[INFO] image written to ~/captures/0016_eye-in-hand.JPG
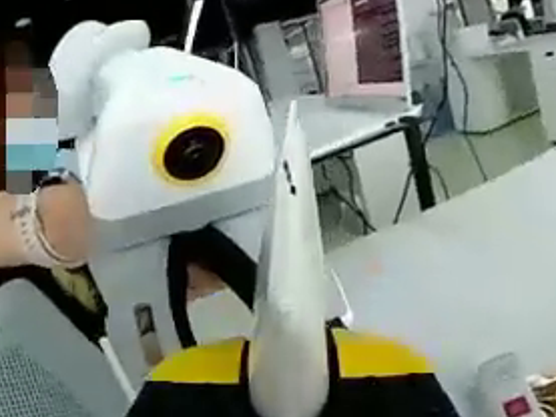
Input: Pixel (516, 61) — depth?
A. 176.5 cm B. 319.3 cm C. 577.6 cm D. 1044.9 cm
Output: B
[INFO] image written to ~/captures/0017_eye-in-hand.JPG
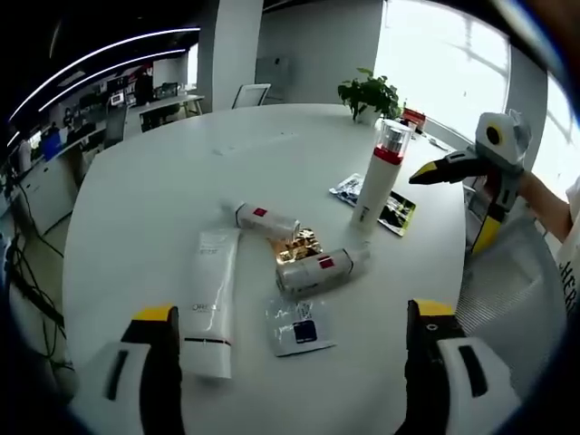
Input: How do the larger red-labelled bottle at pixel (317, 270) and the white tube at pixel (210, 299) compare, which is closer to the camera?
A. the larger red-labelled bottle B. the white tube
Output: B
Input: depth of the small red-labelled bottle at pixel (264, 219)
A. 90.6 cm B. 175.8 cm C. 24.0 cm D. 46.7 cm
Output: C
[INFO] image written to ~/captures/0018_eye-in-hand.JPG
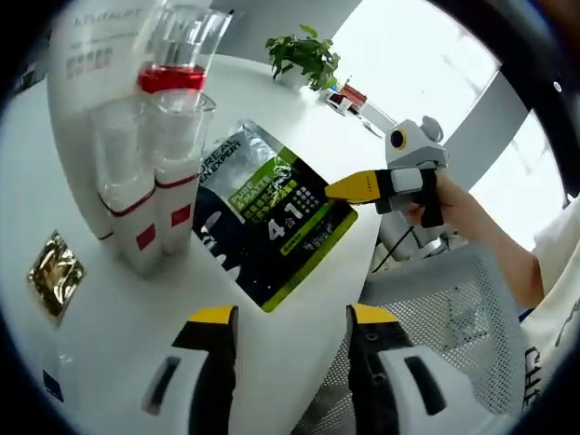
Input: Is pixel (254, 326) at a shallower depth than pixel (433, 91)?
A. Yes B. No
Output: A
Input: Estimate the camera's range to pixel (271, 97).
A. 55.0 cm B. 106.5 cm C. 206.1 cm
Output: A
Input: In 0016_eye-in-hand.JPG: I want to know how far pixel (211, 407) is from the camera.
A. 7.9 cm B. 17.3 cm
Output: A
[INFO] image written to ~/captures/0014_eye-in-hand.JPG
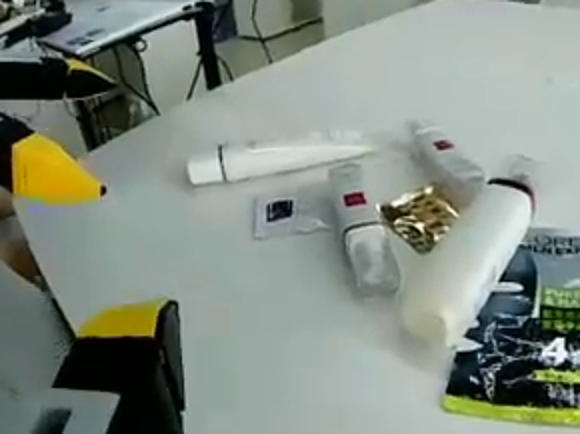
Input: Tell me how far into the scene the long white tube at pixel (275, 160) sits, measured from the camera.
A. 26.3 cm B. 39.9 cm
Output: B
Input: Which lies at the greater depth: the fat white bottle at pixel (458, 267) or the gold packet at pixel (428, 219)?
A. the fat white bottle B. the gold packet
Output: B
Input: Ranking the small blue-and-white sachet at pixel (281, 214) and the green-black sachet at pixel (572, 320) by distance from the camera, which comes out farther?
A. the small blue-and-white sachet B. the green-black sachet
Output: A
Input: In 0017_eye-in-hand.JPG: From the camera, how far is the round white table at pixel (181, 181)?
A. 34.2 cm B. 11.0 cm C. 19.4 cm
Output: A
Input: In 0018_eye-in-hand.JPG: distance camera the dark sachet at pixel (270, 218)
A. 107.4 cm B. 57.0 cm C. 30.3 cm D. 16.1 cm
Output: D
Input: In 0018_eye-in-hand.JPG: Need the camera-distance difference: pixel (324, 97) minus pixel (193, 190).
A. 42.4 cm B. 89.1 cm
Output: B
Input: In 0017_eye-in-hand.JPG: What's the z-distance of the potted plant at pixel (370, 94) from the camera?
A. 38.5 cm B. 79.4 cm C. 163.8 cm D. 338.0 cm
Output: B
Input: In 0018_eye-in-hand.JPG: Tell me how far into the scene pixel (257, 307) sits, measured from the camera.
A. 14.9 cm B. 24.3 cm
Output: A
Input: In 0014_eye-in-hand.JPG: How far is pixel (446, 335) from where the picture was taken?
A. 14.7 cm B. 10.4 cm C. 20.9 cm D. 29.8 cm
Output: C
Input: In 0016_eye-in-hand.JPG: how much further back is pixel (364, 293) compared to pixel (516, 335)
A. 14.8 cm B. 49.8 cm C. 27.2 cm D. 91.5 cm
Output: A
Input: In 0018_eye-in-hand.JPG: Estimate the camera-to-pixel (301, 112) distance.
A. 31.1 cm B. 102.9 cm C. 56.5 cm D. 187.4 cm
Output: C
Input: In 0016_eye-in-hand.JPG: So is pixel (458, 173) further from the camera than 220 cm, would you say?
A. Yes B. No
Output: A
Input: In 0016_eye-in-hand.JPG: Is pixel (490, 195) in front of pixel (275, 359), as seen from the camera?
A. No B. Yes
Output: A
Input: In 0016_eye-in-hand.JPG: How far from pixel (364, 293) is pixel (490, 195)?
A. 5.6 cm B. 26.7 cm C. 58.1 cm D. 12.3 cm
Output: B
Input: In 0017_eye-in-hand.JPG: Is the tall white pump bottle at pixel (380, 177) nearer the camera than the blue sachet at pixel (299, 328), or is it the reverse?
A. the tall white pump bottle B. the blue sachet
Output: B
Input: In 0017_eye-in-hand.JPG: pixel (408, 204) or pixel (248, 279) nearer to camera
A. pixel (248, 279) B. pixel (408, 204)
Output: A
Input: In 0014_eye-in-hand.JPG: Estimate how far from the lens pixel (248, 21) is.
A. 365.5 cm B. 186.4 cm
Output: A
